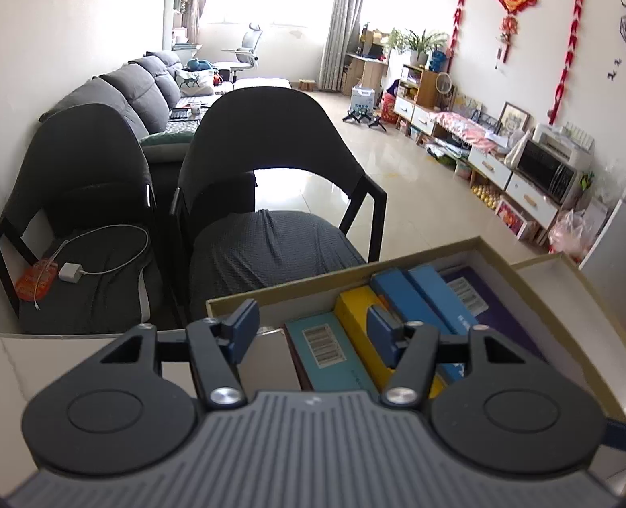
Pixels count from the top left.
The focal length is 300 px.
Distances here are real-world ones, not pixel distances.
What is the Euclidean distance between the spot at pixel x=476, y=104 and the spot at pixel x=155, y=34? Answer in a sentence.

As the crow flies, the spot at pixel x=476, y=104 to the spot at pixel x=155, y=34 is 3.18 m.

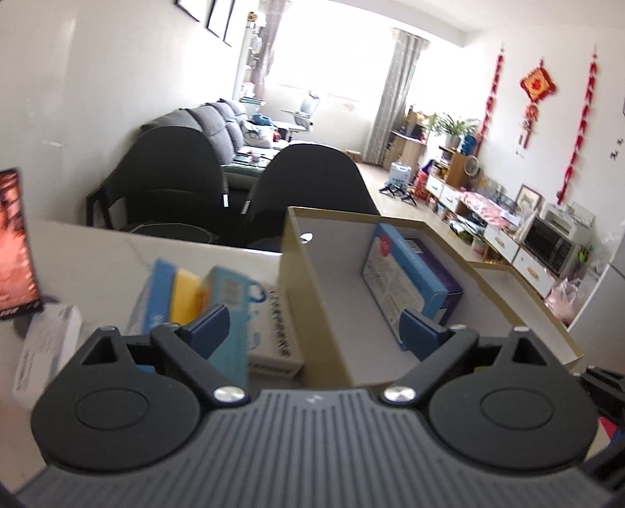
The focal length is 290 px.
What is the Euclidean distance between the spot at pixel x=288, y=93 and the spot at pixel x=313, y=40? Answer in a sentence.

As the crow flies, the spot at pixel x=288, y=93 to the spot at pixel x=313, y=40 is 0.98 m.

